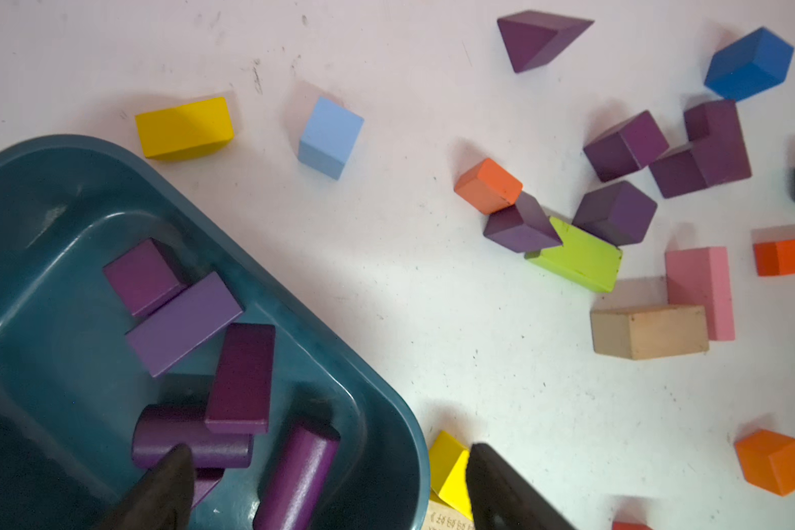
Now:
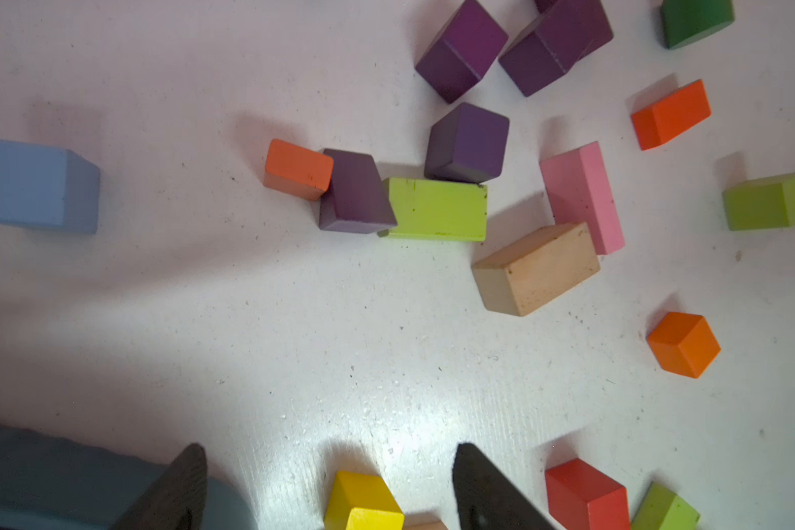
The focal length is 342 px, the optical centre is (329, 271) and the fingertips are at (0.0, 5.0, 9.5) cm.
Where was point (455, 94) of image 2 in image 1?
[613, 175]
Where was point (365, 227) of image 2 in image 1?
[530, 239]
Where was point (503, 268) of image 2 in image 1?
[626, 315]
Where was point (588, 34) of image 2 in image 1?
[732, 166]
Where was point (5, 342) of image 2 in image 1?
[259, 228]
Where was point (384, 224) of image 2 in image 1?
[551, 238]
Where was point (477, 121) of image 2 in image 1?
[633, 196]
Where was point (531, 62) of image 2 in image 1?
[677, 173]
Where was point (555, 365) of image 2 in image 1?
[643, 427]
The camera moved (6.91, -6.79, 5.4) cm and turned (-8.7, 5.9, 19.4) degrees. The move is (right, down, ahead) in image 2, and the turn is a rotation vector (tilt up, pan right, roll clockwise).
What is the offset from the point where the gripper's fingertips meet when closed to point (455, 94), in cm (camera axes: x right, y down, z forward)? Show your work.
Same point in image 1: (613, 175)
Lens distortion: small
Without the rotation = (613, 175) rotated by (8.7, -5.9, -19.4) degrees = (522, 41)
Shift in x = 522 − 455 = 67 px
Pixels from centre = 522 − 329 = 193 px
Depth = (focal length × move right − pixels from centre × move ahead) ÷ shift = (342 × 6.91 − 193 × 5.4) ÷ 67 = (2363.22 − 1042.2) ÷ 67 = 1321.02 ÷ 67 = 19.7 cm
Right of the camera ≈ 7.3 cm
Down from the camera ≈ -9.6 cm
Offset = (right, down, depth) − fingertips = (7.3, -9.6, 19.7) − (0.0, 5.0, 9.5) = (7.3, -14.6, 10.2) cm
Between the fingers? no
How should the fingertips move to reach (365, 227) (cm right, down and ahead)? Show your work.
Same point in image 1: (530, 239)
Lens distortion: small
Without the rotation = (530, 239) rotated by (8.7, -5.9, -19.4) degrees = (463, 130)
Shift in x = 463 − 365 = 98 px
Pixels from centre = 463 − 329 = 134 px
Depth = (focal length × move right − pixels from centre × move ahead) ÷ shift = (342 × 6.91 − 134 × 5.4) ÷ 98 = (2363.22 − 723.6) ÷ 98 = 1639.62 ÷ 98 = 16.7 cm
Right of the camera ≈ 1.7 cm
Down from the camera ≈ -2.0 cm
Offset = (right, down, depth) − fingertips = (1.7, -2.0, 16.7) − (0.0, 5.0, 9.5) = (1.7, -7.0, 7.2) cm
Between the fingers? no
